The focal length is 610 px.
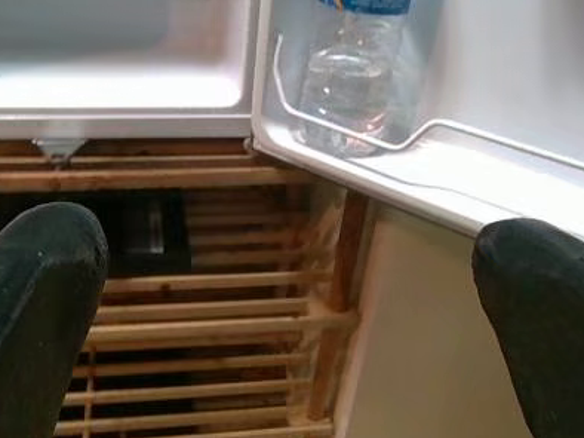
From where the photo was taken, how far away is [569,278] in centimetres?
7.9

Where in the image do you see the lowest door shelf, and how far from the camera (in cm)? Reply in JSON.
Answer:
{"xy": [475, 159], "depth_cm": 39.2}

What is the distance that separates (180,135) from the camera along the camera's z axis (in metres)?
0.53

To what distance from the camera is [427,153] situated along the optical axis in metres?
0.40

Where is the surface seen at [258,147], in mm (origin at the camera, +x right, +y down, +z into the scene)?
(-25, -53, 443)

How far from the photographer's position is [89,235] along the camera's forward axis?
9.0 cm

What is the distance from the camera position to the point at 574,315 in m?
0.08

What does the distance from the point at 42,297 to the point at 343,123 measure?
0.33 metres

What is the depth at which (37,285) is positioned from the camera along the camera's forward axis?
0.226 feet

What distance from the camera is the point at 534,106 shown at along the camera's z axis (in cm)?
37.3

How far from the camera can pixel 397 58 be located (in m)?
0.38

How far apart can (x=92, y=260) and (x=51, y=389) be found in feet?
0.07

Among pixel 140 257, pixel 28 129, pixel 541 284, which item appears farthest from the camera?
pixel 140 257

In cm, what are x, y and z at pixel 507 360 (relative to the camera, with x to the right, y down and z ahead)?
(3.4, 2.2, 10.0)

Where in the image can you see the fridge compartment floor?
(46, 83)

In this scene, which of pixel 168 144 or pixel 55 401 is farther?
pixel 168 144

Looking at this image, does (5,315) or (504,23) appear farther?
(504,23)

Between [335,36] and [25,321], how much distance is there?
32.8cm
